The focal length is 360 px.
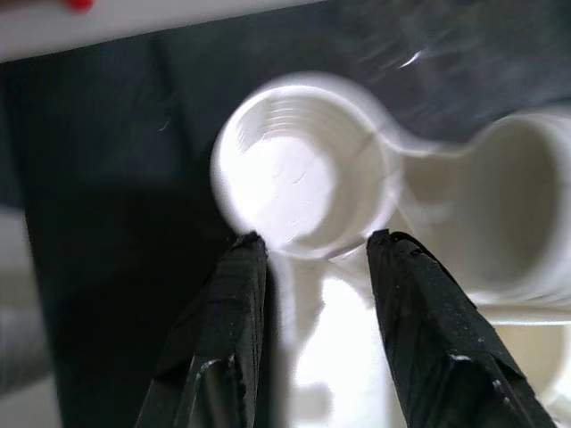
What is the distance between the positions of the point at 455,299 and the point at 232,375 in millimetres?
44

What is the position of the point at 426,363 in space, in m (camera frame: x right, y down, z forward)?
(0.026, 0.028, 0.065)

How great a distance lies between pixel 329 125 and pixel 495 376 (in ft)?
0.417

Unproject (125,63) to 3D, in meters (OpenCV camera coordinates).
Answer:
(-0.085, -0.078, 0.190)

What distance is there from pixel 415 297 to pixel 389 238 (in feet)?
0.080

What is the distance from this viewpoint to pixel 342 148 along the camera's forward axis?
6.70 inches

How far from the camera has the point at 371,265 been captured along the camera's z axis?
100 mm

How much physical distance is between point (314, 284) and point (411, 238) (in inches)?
3.12

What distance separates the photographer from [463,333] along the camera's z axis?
0.203 ft

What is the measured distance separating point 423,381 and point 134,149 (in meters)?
0.167

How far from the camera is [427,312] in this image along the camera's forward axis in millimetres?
66

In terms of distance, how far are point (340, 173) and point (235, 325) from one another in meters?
0.118

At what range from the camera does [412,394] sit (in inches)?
2.77

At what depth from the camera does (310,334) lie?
0.521ft

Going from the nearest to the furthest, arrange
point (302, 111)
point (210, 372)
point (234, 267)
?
point (210, 372) → point (234, 267) → point (302, 111)

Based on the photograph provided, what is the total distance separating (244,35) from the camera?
0.670ft

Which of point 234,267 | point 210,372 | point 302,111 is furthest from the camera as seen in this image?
point 302,111

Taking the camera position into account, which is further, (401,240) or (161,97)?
(161,97)

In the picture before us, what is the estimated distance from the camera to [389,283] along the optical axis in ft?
0.276

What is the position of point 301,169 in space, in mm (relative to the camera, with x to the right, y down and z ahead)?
(8, -19, 173)

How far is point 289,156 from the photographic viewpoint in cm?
17.2

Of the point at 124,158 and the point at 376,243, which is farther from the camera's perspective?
the point at 124,158

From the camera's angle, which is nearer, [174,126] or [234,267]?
[234,267]
